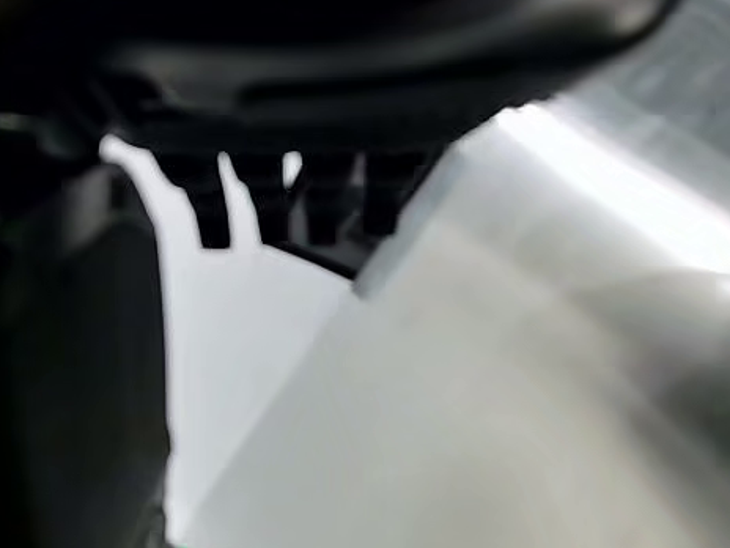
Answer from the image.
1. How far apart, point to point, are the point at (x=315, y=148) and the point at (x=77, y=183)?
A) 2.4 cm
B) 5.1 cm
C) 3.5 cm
C) 3.5 cm
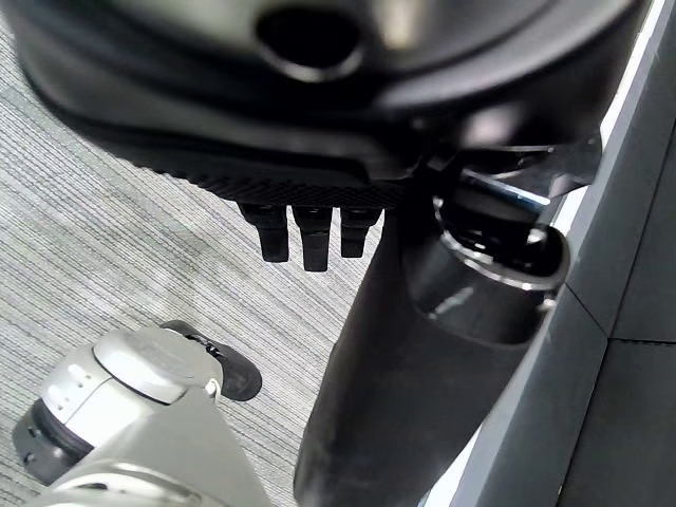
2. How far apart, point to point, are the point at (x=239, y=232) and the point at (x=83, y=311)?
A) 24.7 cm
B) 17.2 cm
A) 24.7 cm
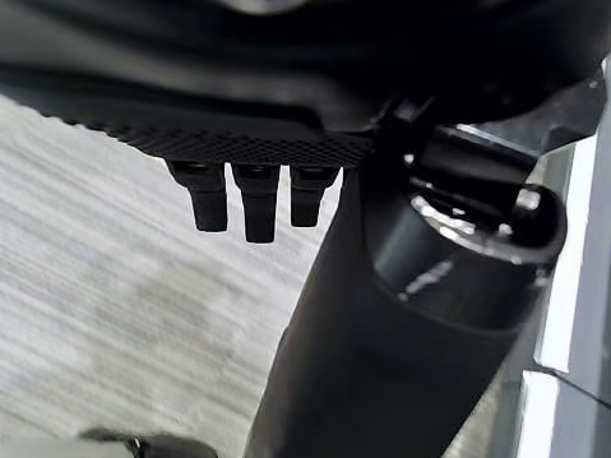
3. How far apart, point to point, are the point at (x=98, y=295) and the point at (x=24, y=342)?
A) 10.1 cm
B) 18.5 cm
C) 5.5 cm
A) 10.1 cm
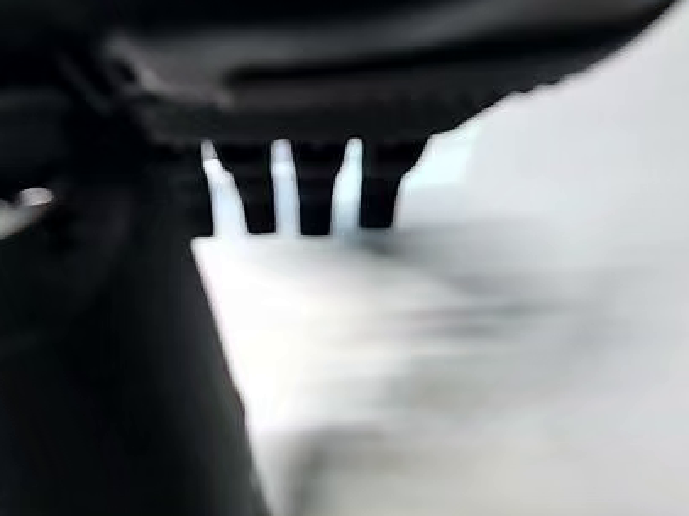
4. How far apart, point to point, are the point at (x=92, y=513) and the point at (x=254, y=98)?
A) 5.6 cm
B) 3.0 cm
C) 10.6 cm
A) 5.6 cm
